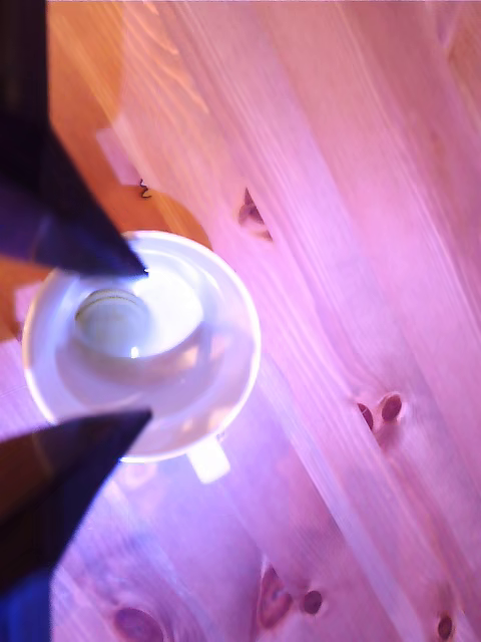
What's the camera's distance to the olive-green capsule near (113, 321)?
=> 8.8 in from the camera.
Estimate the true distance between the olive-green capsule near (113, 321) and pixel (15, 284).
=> About 2.0 in apart.
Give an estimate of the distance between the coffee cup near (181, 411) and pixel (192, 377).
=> Close to 1.0 in.
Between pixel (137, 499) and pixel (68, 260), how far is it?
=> 7.1 in or so.
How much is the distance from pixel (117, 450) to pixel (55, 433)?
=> About 0.6 in apart.
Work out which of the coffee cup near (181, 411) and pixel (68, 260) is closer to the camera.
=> Pixel (68, 260) is in front.
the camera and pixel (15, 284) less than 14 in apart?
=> Yes.
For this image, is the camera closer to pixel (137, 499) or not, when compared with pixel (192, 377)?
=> No.
